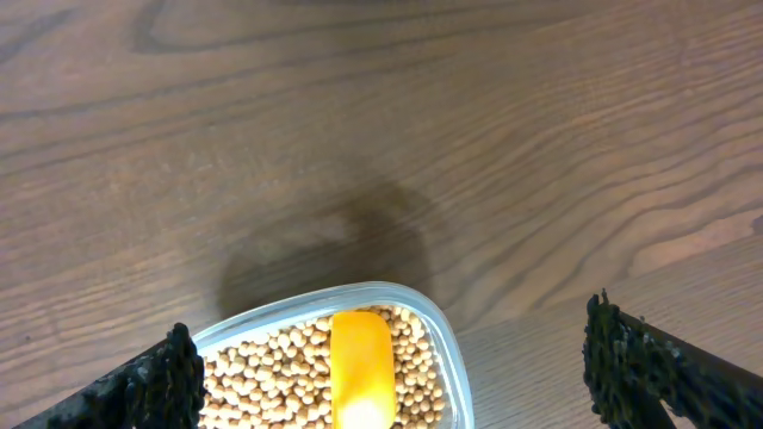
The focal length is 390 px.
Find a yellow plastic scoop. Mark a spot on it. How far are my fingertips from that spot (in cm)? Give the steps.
Where the fingertips would meet: at (377, 354), depth ~ 9.5 cm
Yellow plastic scoop: at (364, 398), depth ~ 18.2 cm
Forward = object depth - fingertip depth = 18.2 - 9.5 = 8.7 cm
Right of the fingertips ~ -0.6 cm
Down from the fingertips ~ 5.3 cm
Straight-line distance = sqrt(forward**2 + right**2 + down**2) = sqrt(8.7**2 + (-0.6)**2 + 5.3**2) = 10.2 cm
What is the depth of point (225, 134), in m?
0.263
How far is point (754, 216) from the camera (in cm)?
30.7
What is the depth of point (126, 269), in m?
0.260
